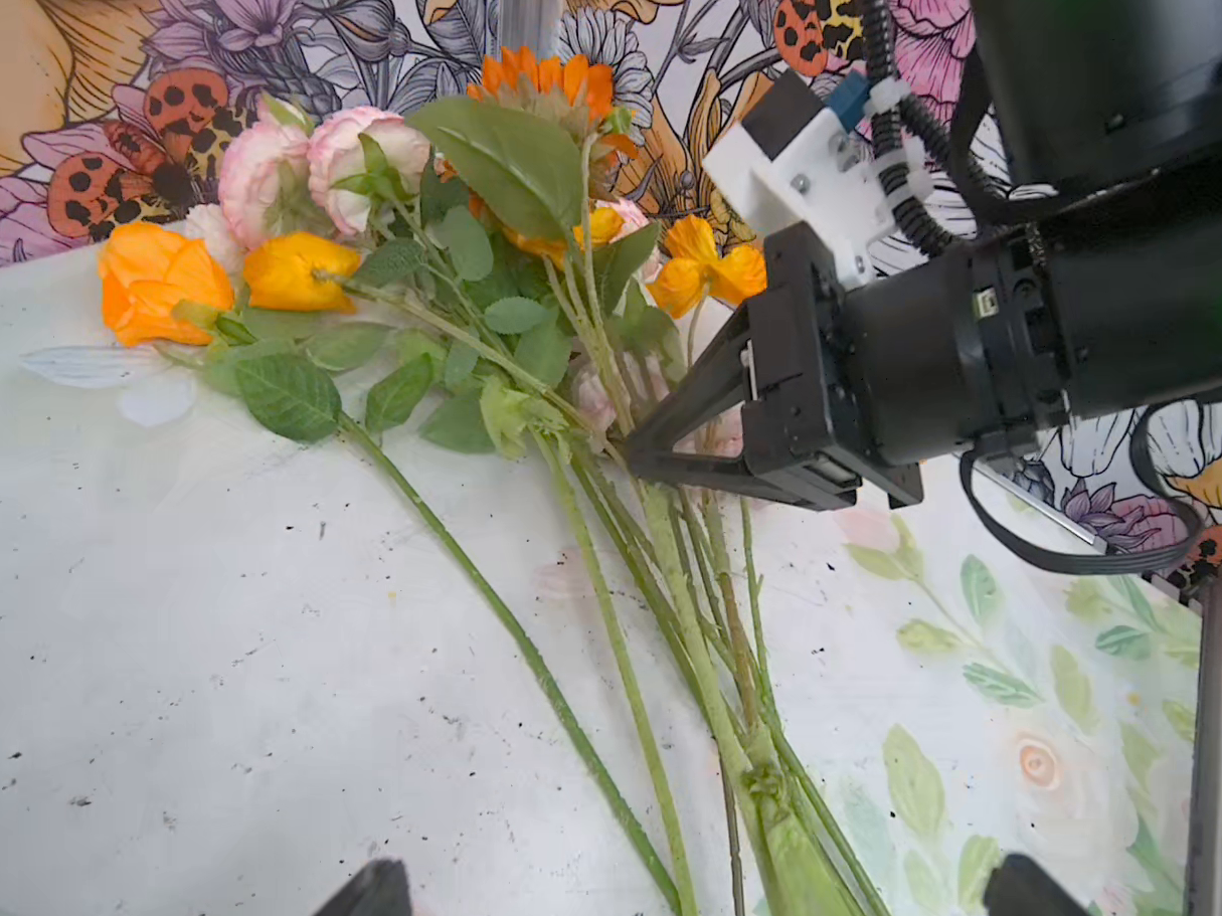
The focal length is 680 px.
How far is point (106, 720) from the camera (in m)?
0.263
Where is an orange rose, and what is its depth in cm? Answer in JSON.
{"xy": [159, 270], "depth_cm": 35.7}
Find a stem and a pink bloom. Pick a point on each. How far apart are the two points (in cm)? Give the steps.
Stem: at (581, 534), depth ≈ 36.9 cm
Pink bloom: at (267, 153), depth ≈ 39.6 cm
Difference across the image ≈ 28.1 cm
Depth difference = 39.6 - 36.9 = 2.7 cm
Total distance = sqrt(difference across the image^2 + depth difference^2) = sqrt(28.1^2 + 2.7^2) = 28.2 cm
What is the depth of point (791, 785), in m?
0.291
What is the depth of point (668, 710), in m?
0.328
